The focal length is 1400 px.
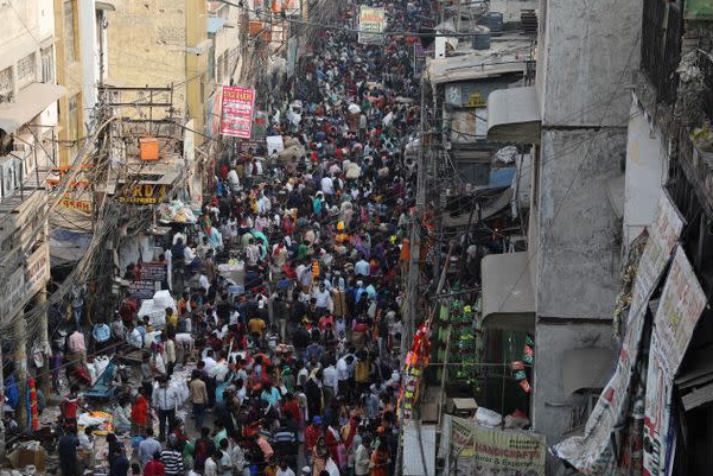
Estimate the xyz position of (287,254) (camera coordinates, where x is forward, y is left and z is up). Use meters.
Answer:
(27.38, 1.34, -0.32)

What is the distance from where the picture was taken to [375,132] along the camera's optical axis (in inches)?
1606

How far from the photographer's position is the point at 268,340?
2226 cm

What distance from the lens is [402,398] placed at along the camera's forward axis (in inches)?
617

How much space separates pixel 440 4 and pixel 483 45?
997 inches

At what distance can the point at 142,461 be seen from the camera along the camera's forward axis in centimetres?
1769

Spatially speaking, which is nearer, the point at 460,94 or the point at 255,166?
the point at 460,94

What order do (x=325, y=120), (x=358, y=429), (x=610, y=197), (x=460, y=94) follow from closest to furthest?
(x=610, y=197) < (x=358, y=429) < (x=460, y=94) < (x=325, y=120)

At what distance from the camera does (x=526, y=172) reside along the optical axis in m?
22.8

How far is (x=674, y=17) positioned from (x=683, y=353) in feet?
11.0

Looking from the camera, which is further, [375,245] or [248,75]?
[248,75]

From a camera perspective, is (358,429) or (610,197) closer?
(610,197)

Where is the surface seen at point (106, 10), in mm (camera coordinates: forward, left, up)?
(31348, 5601, 5097)

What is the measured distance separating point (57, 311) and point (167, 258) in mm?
3614

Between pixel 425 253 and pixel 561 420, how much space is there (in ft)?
30.8

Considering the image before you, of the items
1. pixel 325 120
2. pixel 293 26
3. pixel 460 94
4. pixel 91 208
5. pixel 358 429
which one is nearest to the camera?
pixel 358 429

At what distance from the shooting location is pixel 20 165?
2078 cm

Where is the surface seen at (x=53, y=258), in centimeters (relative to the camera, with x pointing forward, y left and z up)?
(2344, 507, -34)

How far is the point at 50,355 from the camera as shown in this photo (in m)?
22.2

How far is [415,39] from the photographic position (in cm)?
5541

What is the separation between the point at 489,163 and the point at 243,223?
578cm

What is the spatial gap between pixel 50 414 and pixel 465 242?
7.32m

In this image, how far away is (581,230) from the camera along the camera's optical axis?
15.0 m
